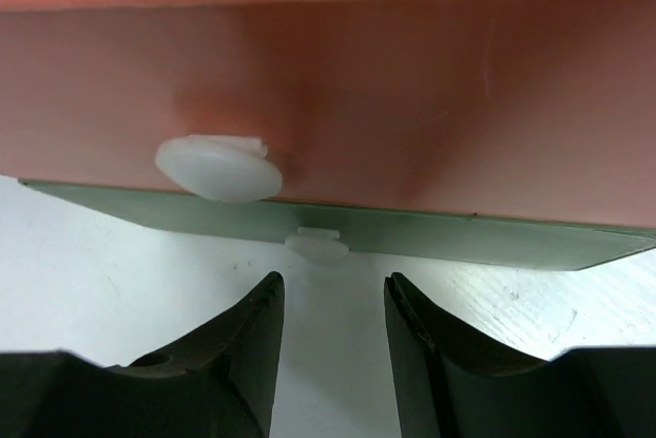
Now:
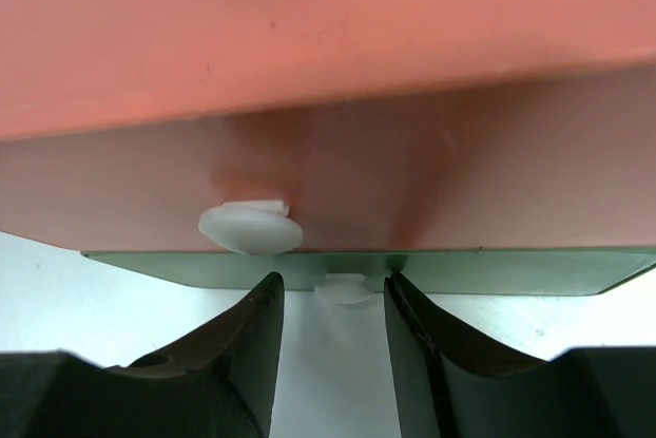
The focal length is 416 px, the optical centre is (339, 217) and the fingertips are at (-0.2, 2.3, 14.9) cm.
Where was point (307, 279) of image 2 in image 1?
[278, 231]
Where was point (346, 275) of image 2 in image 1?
[321, 231]
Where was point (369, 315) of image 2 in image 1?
[342, 275]
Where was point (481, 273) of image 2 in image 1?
[467, 241]
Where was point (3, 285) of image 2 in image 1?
out of view
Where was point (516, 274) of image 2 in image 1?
[503, 245]
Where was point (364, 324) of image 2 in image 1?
[337, 286]
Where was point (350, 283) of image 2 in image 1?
[325, 239]
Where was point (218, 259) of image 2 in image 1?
[180, 201]
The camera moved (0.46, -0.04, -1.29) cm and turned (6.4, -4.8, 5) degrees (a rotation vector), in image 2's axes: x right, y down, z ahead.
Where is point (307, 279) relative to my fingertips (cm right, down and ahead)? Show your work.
In image 1: (278, 231)
Lens distortion: small
Without the rotation = (278, 231) rotated by (-6.4, 4.8, -5) degrees = (316, 281)
Disparity in x = 316 − 307 = 9 px, too small to triangulate
Depth by eye ≈ 16.6 cm
Right of the camera = (x − centre x) × depth / focal length = (307 − 339) × 16.6 / 416 = -1.3 cm
Down from the camera = (y − centre y) × depth / focal length = (279 − 217) × 16.6 / 416 = 2.5 cm
Offset = (right, down, depth) − fingertips = (-1.3, 2.5, 16.6) − (-0.2, 2.3, 14.9) = (-1.1, 0.2, 1.7) cm
If I closed now, would that point be between the fingertips? maybe
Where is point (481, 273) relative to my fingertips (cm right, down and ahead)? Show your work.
In image 1: (467, 241)
Lens distortion: small
Without the rotation = (467, 241) rotated by (-6.4, 4.8, -5) degrees = (512, 276)
Disparity in x = 512 − 481 = 31 px
Pixels from centre = 512 − 339 = 173 px
Depth = (focal length × move right − pixels from centre × move ahead) / disparity = (416 × 0.46 − 173 × (-1.29)) / 31 = (191.36 − (-223.17)) / 31 = 414.53 / 31 = 13.4 cm
Right of the camera = (x − centre x) × depth / focal length = (481 − 339) × 13.4 / 416 = 4.6 cm
Down from the camera = (y − centre y) × depth / focal length = (273 − 217) × 13.4 / 416 = 1.8 cm
Offset = (right, down, depth) − fingertips = (4.6, 1.8, 13.4) − (-0.2, 2.3, 14.9) = (4.8, -0.5, -1.5) cm
If I closed now, would that point be between the fingertips? maybe
